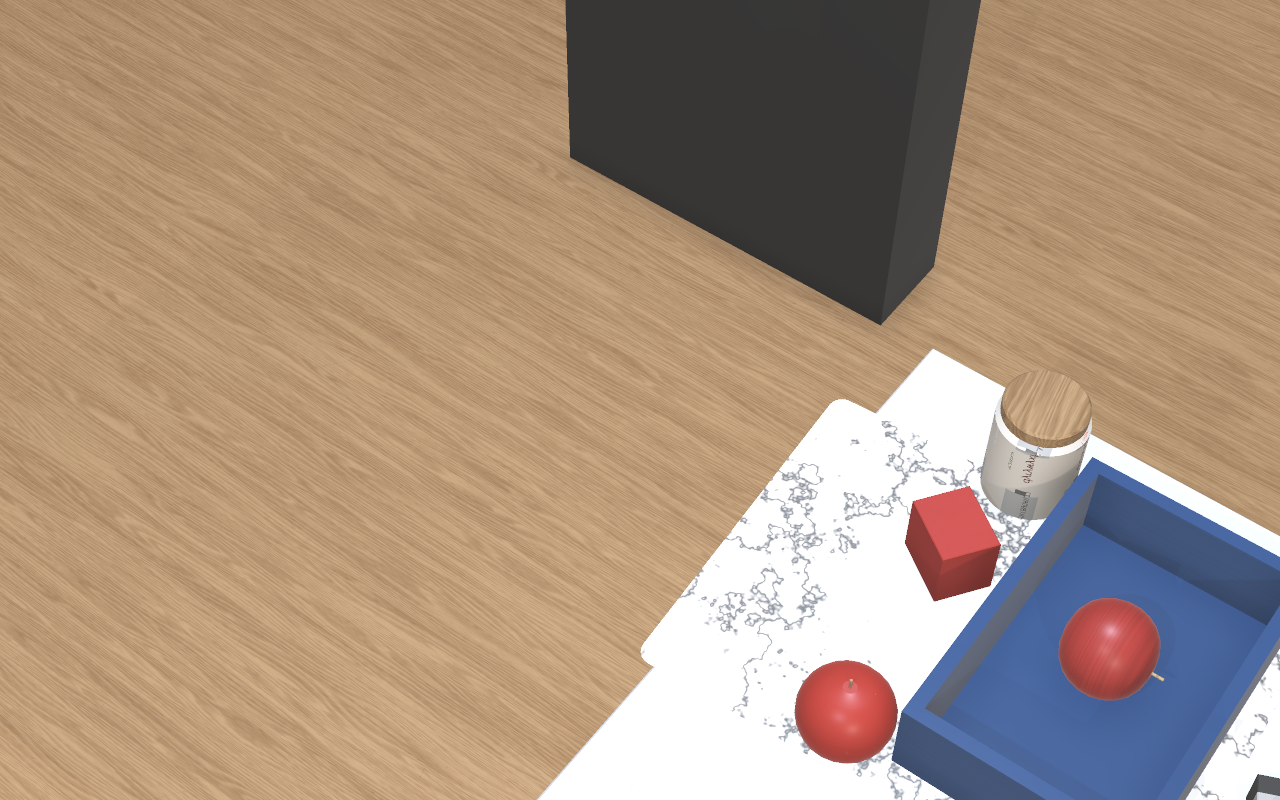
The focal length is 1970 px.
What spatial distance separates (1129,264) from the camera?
305.1cm

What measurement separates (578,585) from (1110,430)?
0.81 meters

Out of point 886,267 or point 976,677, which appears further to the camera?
point 886,267

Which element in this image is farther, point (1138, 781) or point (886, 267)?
point (886, 267)

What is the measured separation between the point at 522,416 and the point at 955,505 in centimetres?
131.2

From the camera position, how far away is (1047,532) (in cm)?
158.3

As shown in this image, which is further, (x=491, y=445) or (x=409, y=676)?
(x=491, y=445)

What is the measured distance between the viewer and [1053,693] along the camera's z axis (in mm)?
1572

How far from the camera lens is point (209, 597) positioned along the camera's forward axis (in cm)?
265.5

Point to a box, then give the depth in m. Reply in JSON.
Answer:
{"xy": [952, 543], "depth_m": 1.592}

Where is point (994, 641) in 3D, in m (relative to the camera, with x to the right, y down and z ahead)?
(0.286, 0.195, 1.591)

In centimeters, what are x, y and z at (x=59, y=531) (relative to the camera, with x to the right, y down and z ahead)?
(-80.2, 18.2, 272.2)

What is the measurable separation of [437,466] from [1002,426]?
131.4cm

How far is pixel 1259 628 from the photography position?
161.1 cm

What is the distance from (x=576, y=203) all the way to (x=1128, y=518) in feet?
5.35

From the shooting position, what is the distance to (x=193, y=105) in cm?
326.8

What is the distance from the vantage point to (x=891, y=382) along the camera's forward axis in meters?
2.90

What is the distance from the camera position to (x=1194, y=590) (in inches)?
64.35
